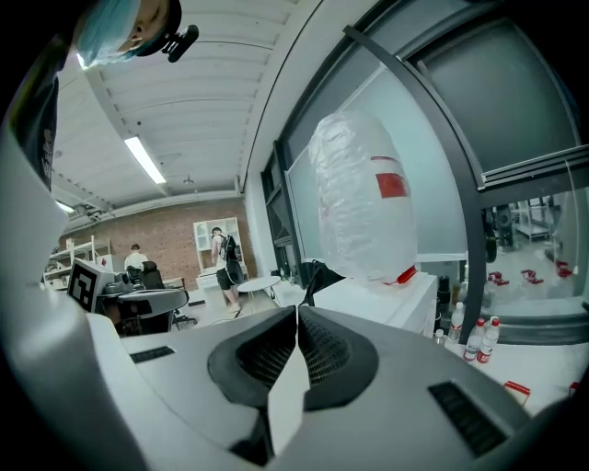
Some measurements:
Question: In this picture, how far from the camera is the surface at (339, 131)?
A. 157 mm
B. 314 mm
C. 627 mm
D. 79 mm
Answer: B

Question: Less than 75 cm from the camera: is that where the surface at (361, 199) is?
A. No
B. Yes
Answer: B

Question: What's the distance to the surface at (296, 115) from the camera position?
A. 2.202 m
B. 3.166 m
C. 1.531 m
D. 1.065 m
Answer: C

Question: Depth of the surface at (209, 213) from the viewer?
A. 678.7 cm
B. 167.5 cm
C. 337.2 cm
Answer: C

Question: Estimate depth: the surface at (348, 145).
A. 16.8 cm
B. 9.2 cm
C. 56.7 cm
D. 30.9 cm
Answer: D

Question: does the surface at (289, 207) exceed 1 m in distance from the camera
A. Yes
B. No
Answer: A

